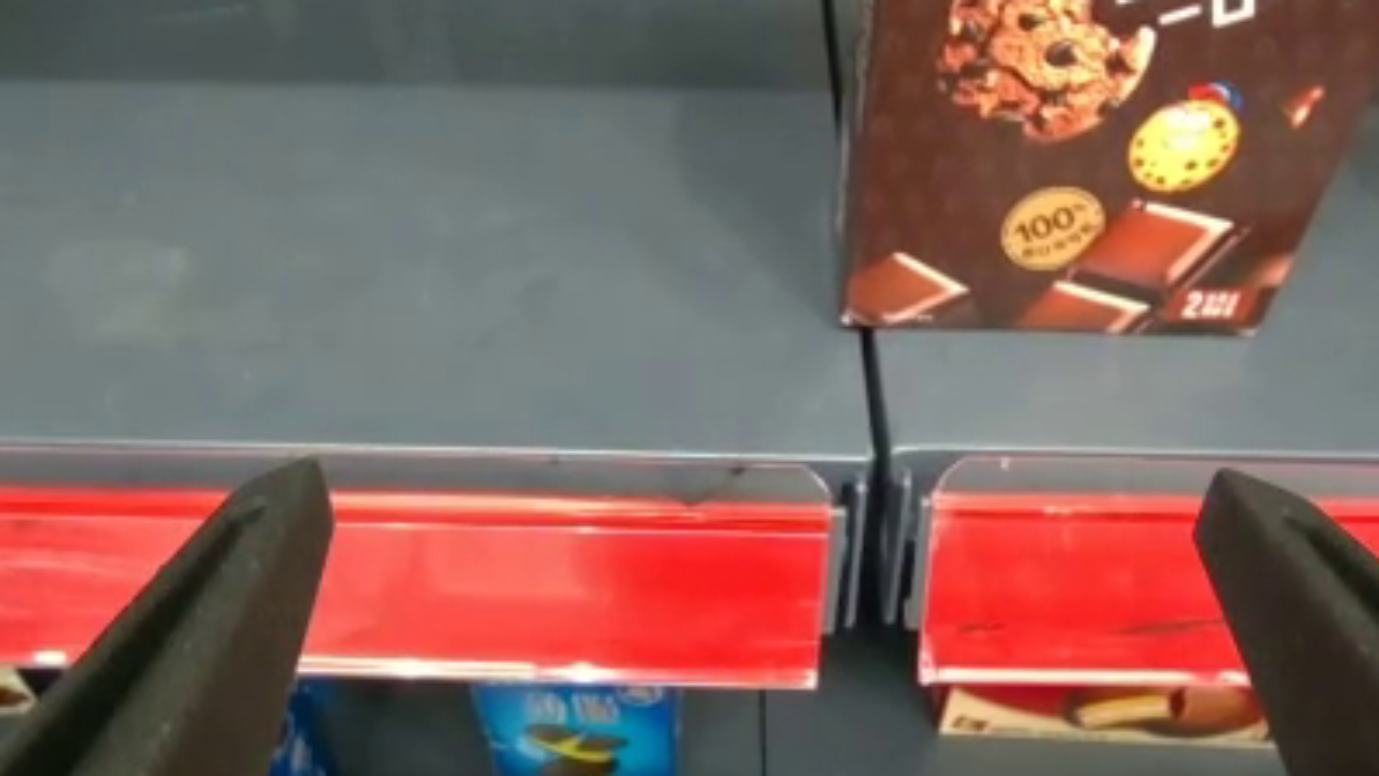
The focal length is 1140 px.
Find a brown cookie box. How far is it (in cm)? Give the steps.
Position in the image: (1134, 105)
Endpoints: (850, 115), (1356, 125)
Apparent size = √((1356 - 850)² + (125 - 115)²) = 506 px
Real size ≈ 8.8 cm
Distance = focal length · real size / apparent size = 1140 · 8.8 / 506 = 19.8 cm
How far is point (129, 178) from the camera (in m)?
0.28
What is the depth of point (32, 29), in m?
0.33
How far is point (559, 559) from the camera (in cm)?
22.2
